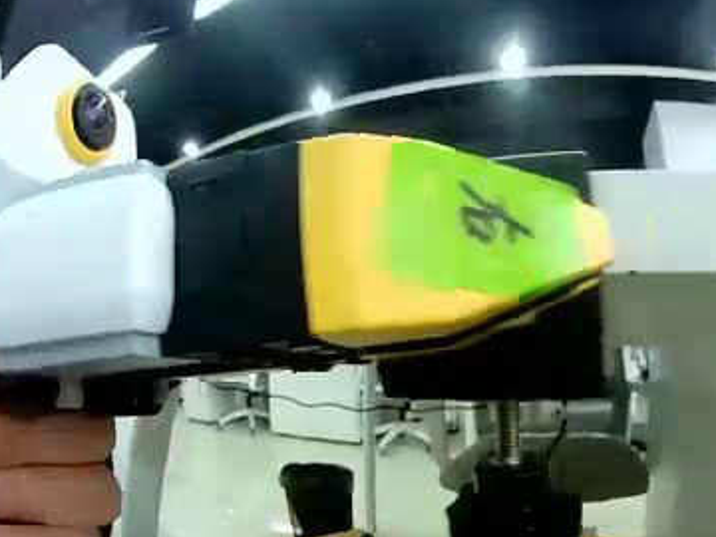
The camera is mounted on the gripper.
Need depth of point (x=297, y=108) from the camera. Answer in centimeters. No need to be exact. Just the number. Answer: 368
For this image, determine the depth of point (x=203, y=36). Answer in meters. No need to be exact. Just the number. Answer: 2.80
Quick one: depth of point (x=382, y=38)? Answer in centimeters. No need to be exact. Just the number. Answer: 285
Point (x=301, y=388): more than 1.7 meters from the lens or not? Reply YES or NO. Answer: YES
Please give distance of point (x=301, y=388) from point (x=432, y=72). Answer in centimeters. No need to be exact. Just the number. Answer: 267
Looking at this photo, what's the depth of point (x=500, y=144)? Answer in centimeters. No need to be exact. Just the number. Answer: 370
